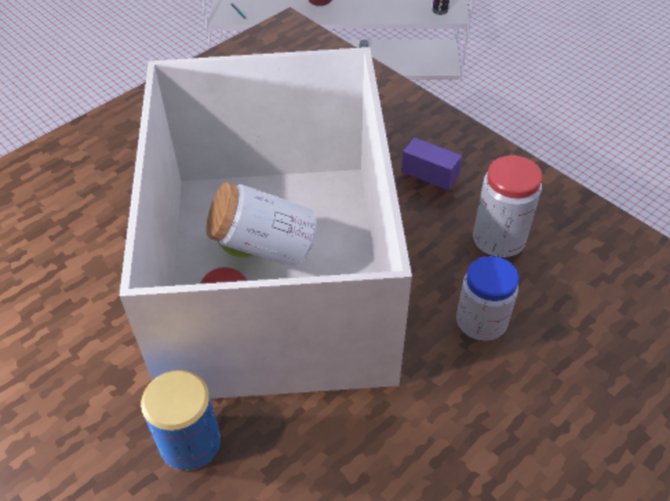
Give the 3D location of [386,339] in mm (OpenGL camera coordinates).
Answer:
(59, -102, -862)

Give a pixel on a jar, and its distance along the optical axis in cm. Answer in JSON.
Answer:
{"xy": [261, 225], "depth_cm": 93.9}

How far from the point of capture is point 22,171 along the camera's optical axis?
1.21 m

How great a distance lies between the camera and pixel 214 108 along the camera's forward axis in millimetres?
1081

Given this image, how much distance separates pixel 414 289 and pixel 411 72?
186.6 cm

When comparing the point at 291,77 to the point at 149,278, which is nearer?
the point at 149,278

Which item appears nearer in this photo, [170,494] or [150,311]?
[150,311]

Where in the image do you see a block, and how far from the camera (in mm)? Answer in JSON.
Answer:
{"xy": [430, 163], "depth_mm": 1149}

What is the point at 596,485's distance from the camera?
0.86 metres

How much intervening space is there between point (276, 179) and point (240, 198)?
254 mm

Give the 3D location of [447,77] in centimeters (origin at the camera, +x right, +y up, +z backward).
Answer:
(40.3, 62.1, -275.6)

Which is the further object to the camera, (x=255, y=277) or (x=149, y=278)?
(x=255, y=277)

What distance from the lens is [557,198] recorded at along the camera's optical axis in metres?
1.15

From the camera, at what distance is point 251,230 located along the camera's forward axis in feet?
3.07

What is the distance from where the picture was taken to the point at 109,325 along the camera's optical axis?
100.7cm

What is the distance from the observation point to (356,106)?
1.10m

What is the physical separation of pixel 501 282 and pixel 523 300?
4.84 inches

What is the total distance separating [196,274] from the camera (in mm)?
1060

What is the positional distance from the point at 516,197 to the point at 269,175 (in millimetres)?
397

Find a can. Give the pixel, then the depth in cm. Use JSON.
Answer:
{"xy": [182, 420], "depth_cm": 79.2}
